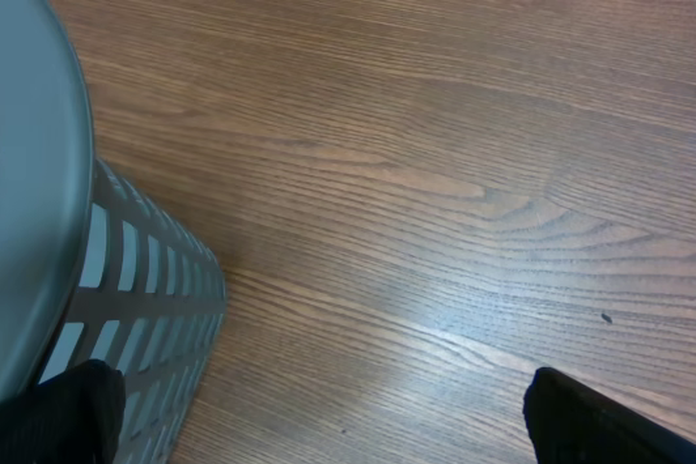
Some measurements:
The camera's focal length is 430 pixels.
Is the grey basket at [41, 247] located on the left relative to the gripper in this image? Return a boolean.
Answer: True
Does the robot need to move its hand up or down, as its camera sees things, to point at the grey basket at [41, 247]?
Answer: Up.
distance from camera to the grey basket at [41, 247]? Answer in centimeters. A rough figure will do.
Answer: 8 cm.
